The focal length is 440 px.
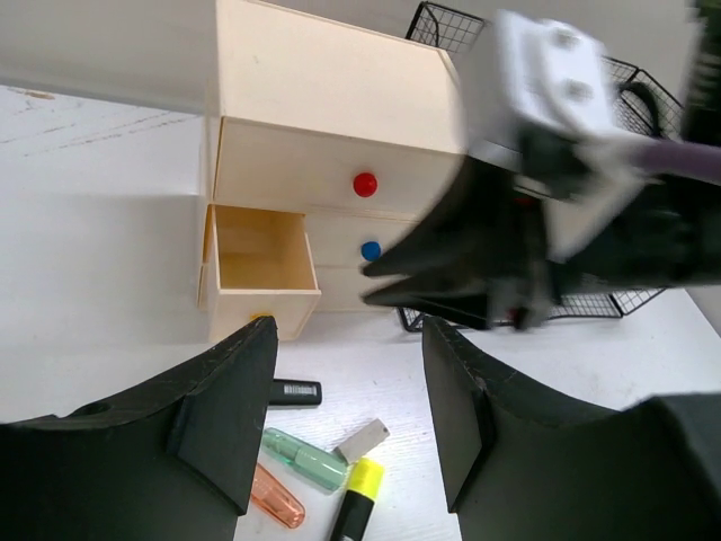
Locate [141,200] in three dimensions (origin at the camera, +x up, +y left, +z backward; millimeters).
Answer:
(89, 257, -506)

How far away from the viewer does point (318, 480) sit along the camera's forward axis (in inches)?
15.37

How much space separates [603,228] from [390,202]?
21.3 centimetres

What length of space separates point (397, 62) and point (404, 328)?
290 millimetres

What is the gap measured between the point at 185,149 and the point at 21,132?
176 millimetres

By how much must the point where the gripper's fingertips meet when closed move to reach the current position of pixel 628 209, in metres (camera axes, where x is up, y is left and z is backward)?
(0.044, -0.115, -0.032)

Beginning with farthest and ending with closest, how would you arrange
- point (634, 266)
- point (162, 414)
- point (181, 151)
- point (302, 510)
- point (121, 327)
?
1. point (181, 151)
2. point (121, 327)
3. point (302, 510)
4. point (634, 266)
5. point (162, 414)

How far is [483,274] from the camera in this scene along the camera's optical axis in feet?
0.59

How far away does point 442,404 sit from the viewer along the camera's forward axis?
0.11m

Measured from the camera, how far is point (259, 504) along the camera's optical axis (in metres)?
0.36

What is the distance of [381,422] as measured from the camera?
445 millimetres

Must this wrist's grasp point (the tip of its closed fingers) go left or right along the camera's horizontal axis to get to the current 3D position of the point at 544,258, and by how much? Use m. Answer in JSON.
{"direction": "right", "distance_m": 0.078}

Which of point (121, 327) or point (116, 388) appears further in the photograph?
point (121, 327)

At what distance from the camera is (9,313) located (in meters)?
0.39

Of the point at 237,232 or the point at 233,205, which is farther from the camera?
the point at 237,232

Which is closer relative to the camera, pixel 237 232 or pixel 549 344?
pixel 237 232

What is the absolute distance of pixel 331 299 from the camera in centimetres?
48.7

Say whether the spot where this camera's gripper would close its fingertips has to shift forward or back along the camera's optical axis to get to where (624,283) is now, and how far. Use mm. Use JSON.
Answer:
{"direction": "forward", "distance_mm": 41}

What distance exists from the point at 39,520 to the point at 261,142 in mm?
277

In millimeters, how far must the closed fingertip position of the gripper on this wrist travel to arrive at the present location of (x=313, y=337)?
339

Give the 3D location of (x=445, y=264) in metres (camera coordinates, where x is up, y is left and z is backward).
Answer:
(0.006, -0.039, -0.212)

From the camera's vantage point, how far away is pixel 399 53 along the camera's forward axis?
41.1 cm

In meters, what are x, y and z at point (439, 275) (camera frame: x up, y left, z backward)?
(0.001, -0.037, -0.216)

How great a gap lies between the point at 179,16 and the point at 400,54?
314mm

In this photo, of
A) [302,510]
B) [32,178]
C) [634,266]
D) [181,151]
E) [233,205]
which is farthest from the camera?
[181,151]

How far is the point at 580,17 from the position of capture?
0.66 m

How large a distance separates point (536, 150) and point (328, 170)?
8.80 inches
